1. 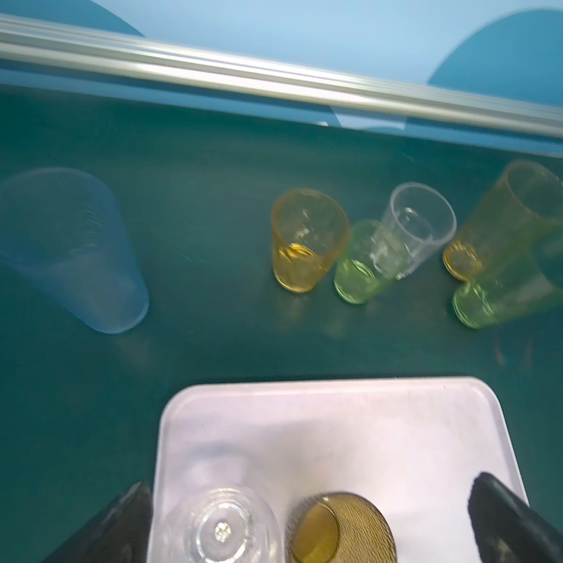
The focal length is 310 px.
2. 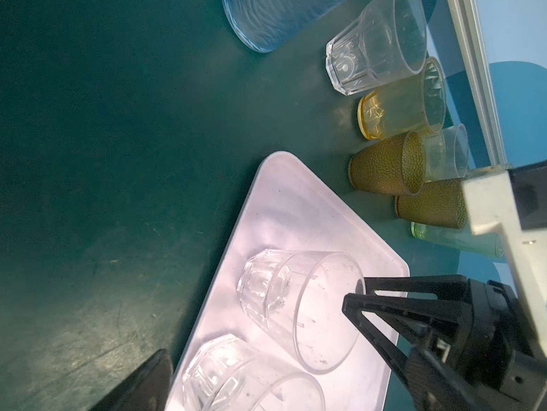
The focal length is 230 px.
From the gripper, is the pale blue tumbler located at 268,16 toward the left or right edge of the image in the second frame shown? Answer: Left
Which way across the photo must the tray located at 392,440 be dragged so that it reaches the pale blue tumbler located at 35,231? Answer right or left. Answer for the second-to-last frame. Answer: Left
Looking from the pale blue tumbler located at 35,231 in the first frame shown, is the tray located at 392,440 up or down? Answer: Down
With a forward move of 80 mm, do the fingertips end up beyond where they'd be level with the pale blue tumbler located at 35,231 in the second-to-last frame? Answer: No
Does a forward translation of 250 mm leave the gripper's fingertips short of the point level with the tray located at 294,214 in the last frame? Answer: No
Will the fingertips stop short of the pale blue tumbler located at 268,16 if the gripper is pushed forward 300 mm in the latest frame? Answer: No
